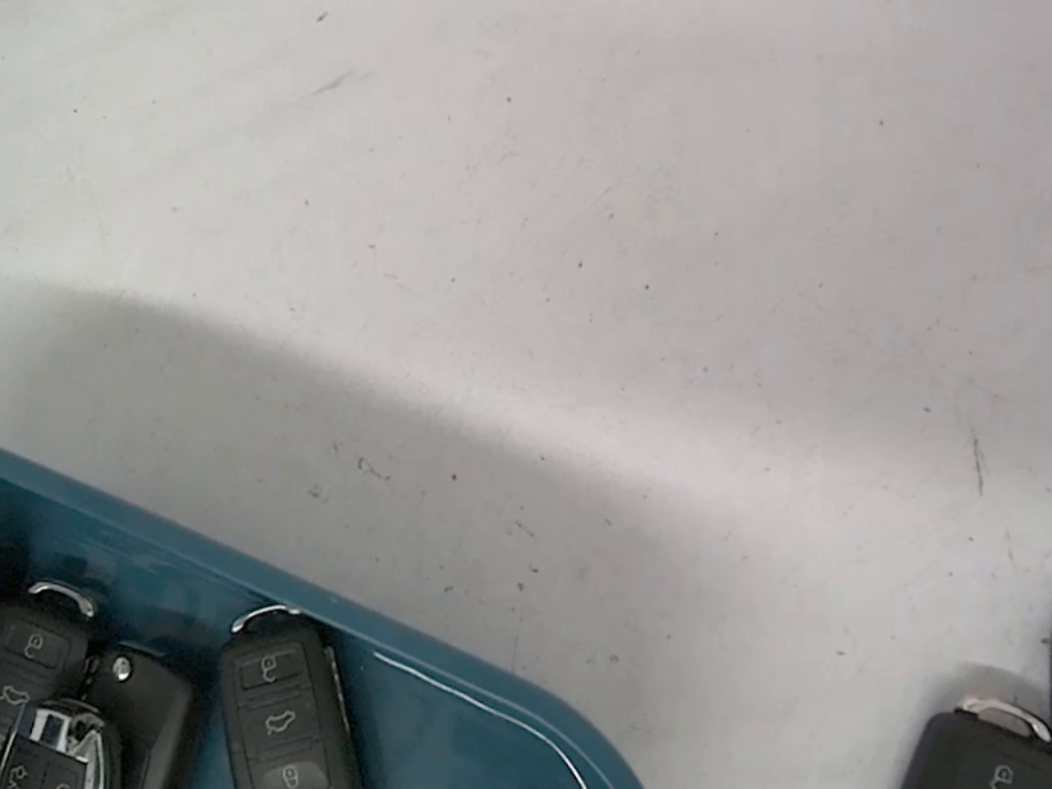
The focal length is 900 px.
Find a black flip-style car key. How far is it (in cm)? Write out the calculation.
Pixel: (293, 746)
Edges: (231, 756), (351, 733)
Size in the image = √((351 - 231)² + (756 - 733)²) = 122 px
True size ≈ 3.2 cm
Depth = focal length × true size / size in the image = 900 × 3.2 / 122 = 23.6 cm
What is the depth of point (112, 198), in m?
0.29
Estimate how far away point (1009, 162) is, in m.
0.25
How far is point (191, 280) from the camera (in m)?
0.28
